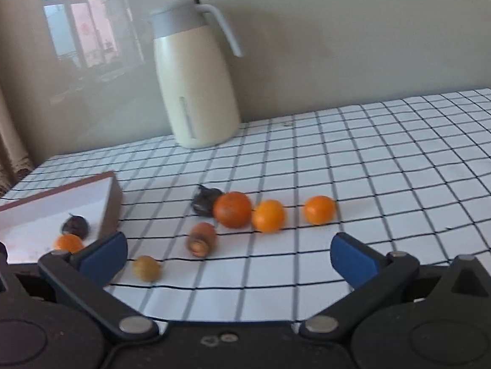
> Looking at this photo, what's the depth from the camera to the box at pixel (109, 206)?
38.6 cm
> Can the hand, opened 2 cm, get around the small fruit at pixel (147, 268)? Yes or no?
no
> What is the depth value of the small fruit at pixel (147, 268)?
29.0 cm
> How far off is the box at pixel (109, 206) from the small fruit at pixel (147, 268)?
13.0 cm
